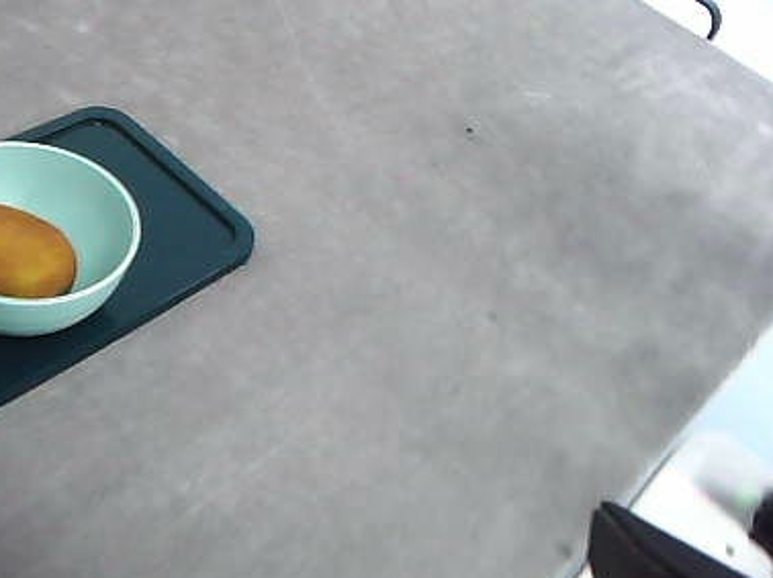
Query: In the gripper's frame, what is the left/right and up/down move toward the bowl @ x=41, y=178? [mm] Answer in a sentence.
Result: Go 121 millimeters left and 44 millimeters down.
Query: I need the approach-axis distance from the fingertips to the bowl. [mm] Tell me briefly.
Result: Something like 420 millimeters.
